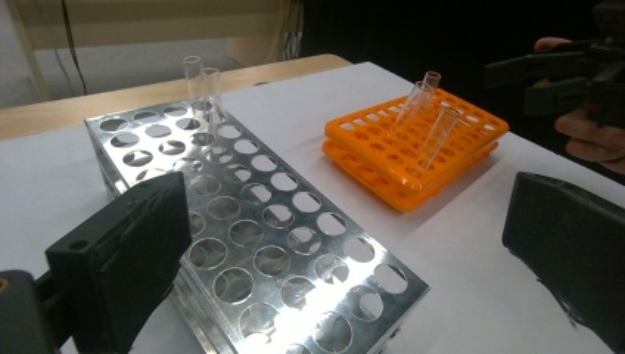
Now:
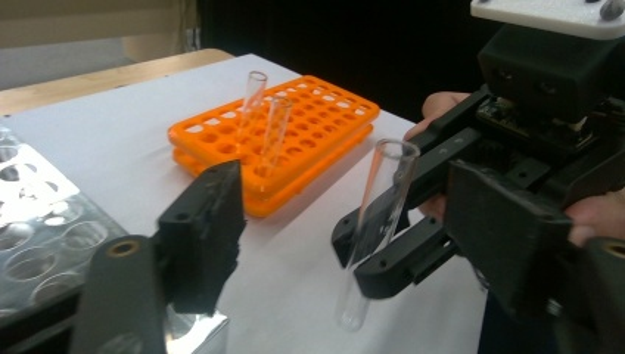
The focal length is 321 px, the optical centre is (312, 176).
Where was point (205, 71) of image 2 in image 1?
[331, 75]
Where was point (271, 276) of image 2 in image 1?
[415, 266]
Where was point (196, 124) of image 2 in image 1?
[347, 122]
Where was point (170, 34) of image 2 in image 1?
[271, 37]
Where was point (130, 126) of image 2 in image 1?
[279, 118]
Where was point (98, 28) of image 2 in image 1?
[213, 29]
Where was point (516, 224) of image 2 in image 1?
on the gripper
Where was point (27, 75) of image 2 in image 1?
[150, 66]
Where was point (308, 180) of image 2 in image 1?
[443, 186]
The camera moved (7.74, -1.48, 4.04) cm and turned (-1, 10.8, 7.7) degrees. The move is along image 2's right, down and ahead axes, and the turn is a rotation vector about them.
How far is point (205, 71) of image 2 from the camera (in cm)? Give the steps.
Same point in image 1: (331, 75)
Lens distortion: small
Corrected for the turn = (331, 75) rotated by (1, -10.8, -7.7) degrees = (256, 70)
Disparity in x = 256 - 205 = 51 px
Pixels from centre = 256 - 312 = -56 px
Depth = (focal length * move right - pixels from centre * move ahead) / disparity = (321 * 7.74 - (-56) * 4.04) / 51 = (2484.54 - (-226.24)) / 51 = 2710.78 / 51 = 53.2 cm
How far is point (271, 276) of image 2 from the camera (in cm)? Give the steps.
Same point in image 1: (415, 266)
Lens distortion: small
Corrected for the turn = (415, 266) rotated by (1, -10.8, -7.7) degrees = (361, 246)
Disparity in x = 361 - 271 = 90 px
Pixels from centre = 361 - 312 = 49 px
Depth = (focal length * move right - pixels from centre * move ahead) / disparity = (321 * 7.74 - 49 * 4.04) / 90 = (2484.54 - 197.96) / 90 = 2286.58 / 90 = 25.4 cm
